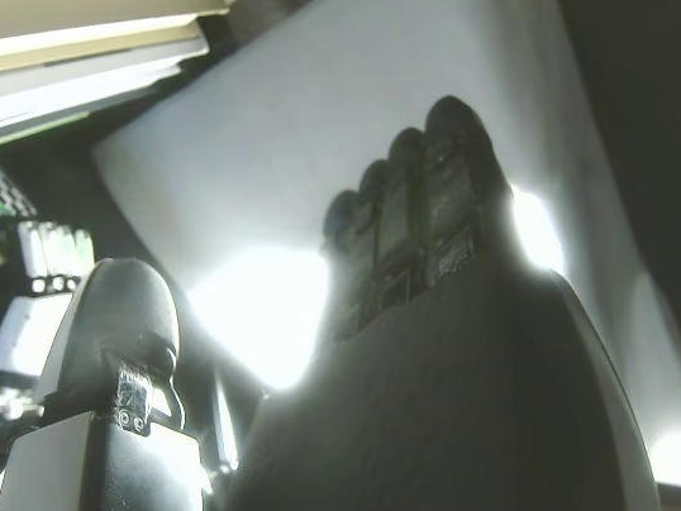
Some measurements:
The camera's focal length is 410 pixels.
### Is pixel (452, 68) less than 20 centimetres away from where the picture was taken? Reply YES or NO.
NO

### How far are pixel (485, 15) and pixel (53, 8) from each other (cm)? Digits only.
26.5

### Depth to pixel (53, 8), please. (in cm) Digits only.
15.9

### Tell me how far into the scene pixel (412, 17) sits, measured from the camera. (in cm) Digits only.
30.1

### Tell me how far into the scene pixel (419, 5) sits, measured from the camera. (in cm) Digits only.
29.6

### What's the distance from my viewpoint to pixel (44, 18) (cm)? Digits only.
15.6

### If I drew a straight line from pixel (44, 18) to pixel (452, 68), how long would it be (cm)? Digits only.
25.3

